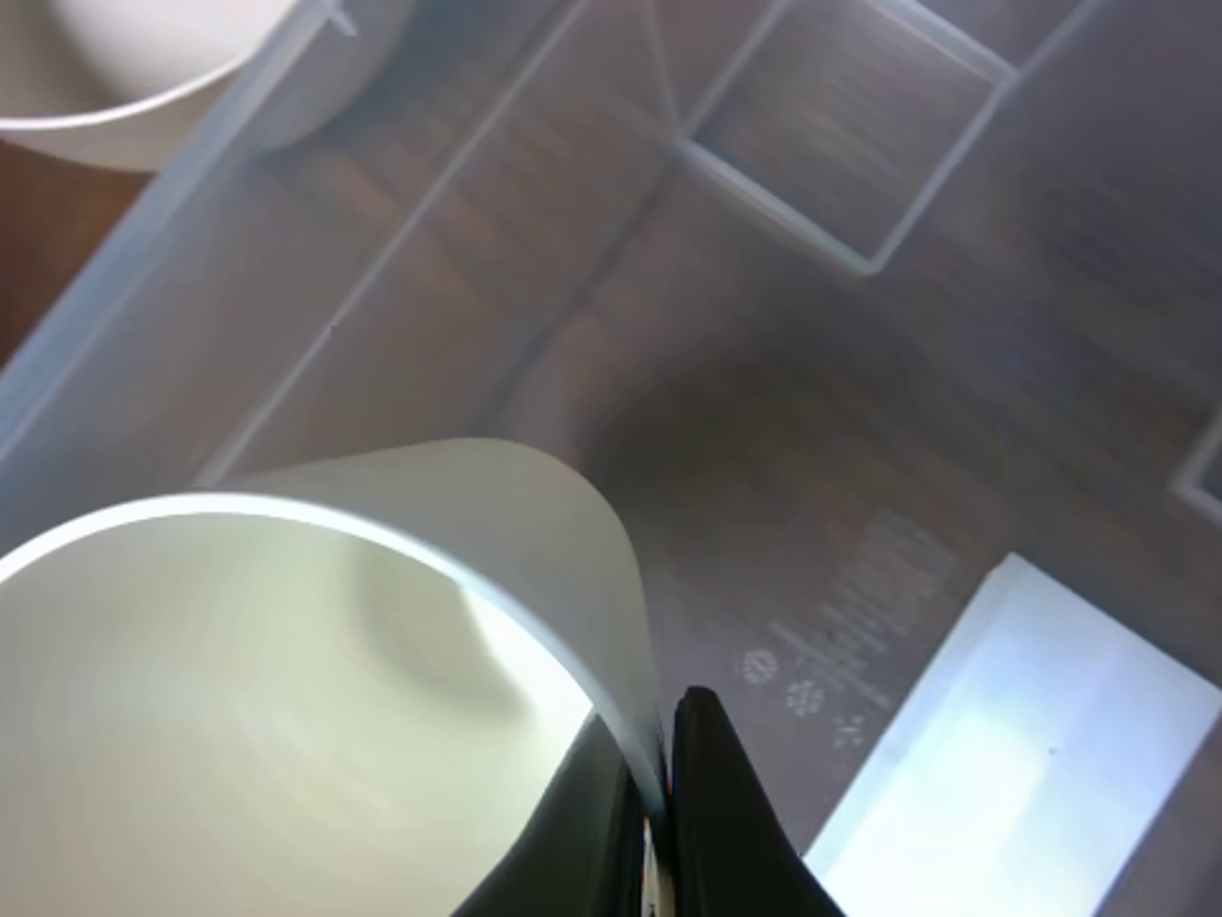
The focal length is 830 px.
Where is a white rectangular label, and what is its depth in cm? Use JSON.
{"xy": [1037, 724], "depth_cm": 22.4}
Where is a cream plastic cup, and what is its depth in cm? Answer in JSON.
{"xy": [222, 689], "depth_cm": 12.5}
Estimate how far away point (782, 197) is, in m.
0.24
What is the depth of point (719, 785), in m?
0.07
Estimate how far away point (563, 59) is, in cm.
16.2
